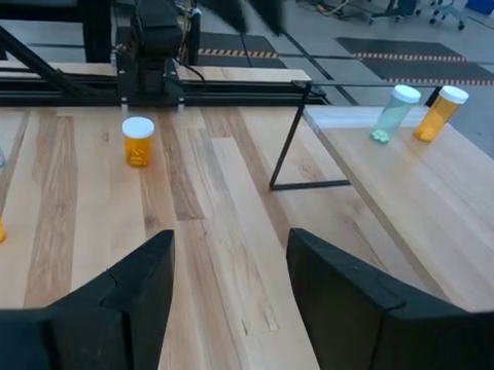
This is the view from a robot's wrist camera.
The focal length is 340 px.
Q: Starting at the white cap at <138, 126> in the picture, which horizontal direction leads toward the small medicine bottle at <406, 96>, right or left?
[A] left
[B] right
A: [B] right
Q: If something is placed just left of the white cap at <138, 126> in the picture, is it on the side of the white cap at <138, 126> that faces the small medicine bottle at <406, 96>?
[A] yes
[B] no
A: [B] no
